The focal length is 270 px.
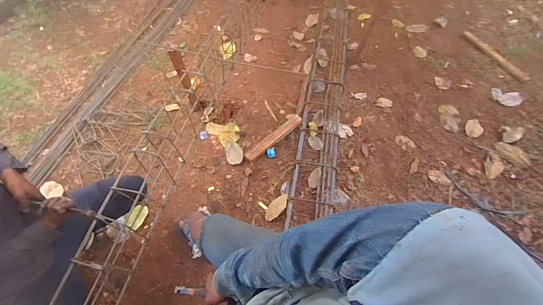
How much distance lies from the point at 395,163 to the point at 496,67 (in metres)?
1.234

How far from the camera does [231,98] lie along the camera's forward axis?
173.5 cm

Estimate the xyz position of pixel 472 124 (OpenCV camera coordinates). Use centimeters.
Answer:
(120.3, -16.5, 160.2)

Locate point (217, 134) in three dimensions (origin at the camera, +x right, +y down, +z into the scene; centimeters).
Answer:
(-31.9, -10.9, 157.8)

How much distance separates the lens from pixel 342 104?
5.505 ft

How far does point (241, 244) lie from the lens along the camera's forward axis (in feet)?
2.107

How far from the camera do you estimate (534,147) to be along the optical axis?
1504mm

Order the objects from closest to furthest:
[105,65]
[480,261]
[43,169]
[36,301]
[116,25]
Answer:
[480,261]
[36,301]
[43,169]
[105,65]
[116,25]

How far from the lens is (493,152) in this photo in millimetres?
1498

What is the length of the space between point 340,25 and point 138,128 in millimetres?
1548

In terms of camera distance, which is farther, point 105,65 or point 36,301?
point 105,65

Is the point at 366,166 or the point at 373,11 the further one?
the point at 373,11

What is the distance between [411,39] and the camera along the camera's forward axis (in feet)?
6.510

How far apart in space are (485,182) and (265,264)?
1455 millimetres

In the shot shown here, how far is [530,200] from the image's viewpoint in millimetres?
1325

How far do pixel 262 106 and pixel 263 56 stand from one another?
0.488m

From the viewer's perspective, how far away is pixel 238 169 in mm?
1438

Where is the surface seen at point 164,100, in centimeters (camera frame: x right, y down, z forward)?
(-69.4, -33.8, 174.0)

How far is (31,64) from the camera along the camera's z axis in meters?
2.046

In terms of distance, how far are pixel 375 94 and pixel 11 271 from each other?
189.7 centimetres

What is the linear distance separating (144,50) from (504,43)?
2786 millimetres

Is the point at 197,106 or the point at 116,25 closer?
the point at 197,106

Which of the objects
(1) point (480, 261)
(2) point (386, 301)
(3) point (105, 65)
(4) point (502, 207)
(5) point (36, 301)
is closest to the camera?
(1) point (480, 261)
